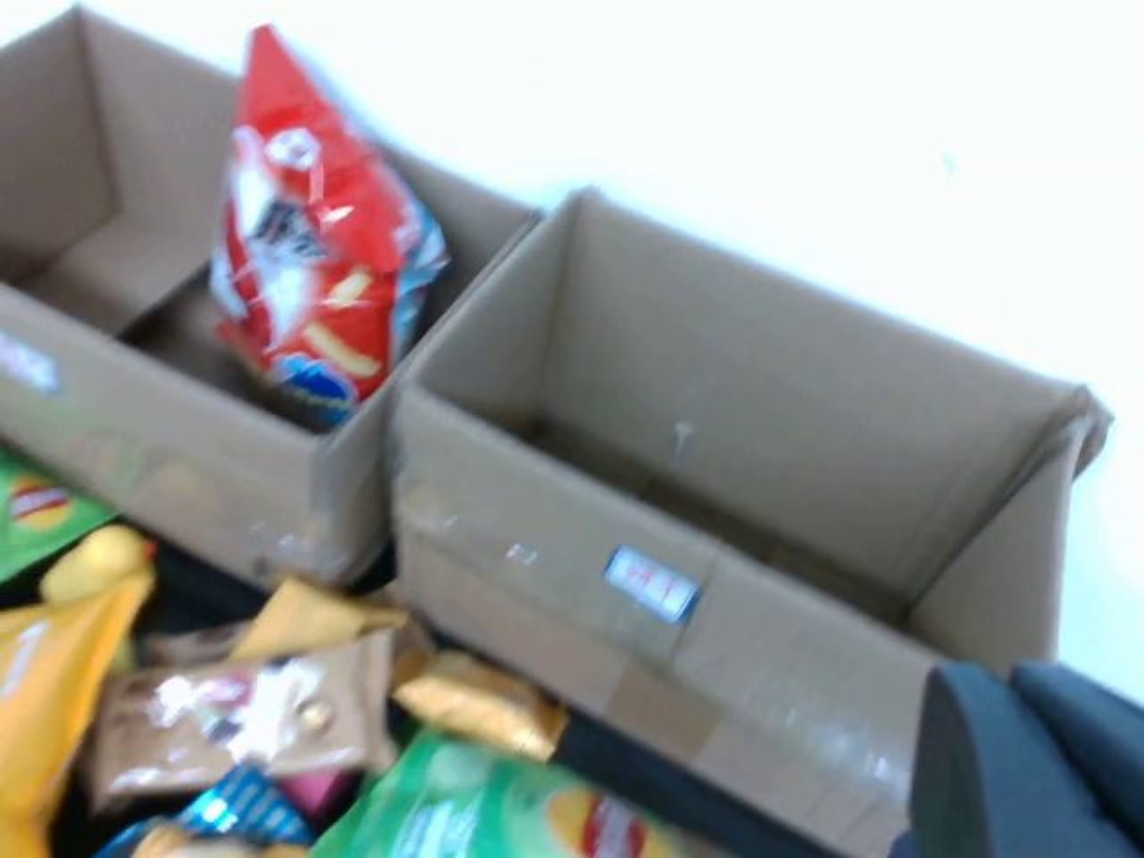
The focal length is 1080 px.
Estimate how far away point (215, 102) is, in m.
0.64
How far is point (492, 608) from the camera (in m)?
0.53
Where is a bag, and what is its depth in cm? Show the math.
Position in the image: (315, 251)
Opposite edges: (215, 297), (378, 157)
Size in pixels = √((378 − 215)² + (297 − 157)²) = 215 px
True size ≈ 12.0 cm
Distance from the camera = focal length × true size / size in pixels = 1080 × 12.0 / 215 = 60.3 cm
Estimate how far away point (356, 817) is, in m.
0.45
